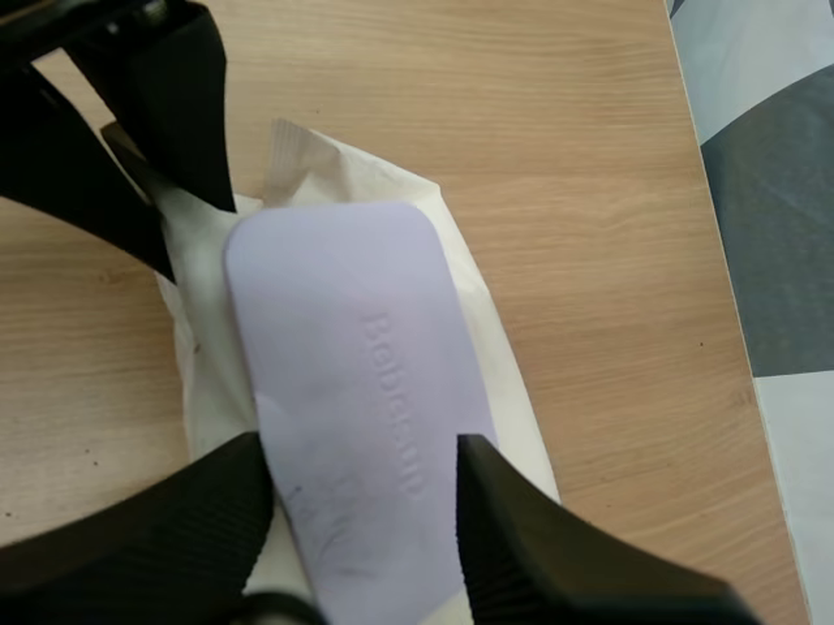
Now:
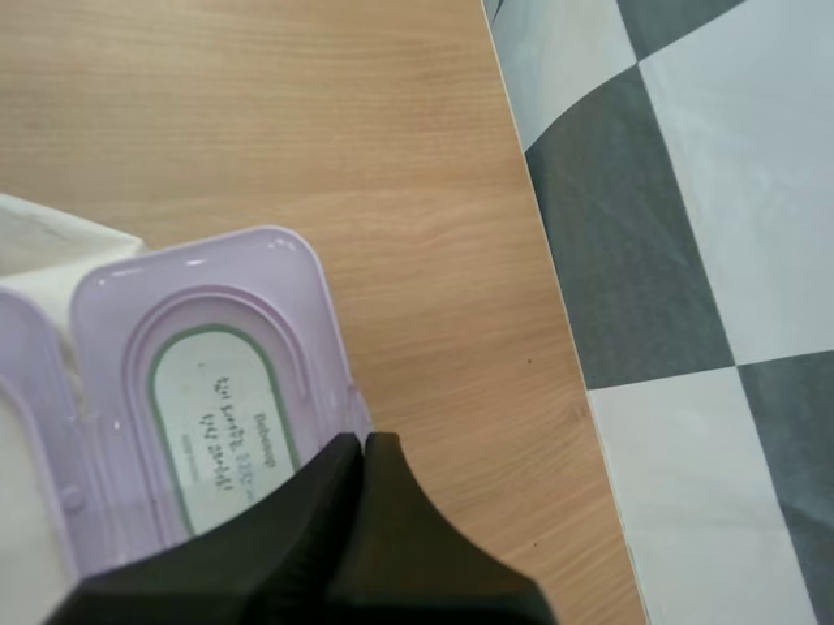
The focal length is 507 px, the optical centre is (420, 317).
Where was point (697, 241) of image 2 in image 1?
out of view
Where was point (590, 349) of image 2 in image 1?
[760, 338]
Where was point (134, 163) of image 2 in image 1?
[384, 144]
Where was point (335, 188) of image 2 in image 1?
[538, 172]
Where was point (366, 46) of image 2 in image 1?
[565, 44]
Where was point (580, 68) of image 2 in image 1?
[774, 64]
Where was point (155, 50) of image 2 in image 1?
[400, 48]
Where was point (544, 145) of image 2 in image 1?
[724, 139]
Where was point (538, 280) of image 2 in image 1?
[711, 269]
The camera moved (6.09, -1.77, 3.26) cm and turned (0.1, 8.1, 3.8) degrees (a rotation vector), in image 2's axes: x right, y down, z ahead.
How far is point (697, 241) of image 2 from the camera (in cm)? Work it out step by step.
In image 1: out of view, so can't triangulate
Depth ≈ 24.5 cm
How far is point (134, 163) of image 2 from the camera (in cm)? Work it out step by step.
In image 1: (384, 144)
Lens distortion: small
Corrected for the turn = (384, 144) rotated by (-0.1, -8.1, -3.8) degrees = (299, 146)
Disparity in x = 299 − 134 = 165 px
Pixels from centre = 299 − 420 = -121 px
Depth = (focal length × move right − pixels from centre × move ahead) / disparity = (507 × 6.09 − (-121) × 3.26) / 165 = (3087.63 − (-394.46)) / 165 = 3482.09 / 165 = 21.1 cm
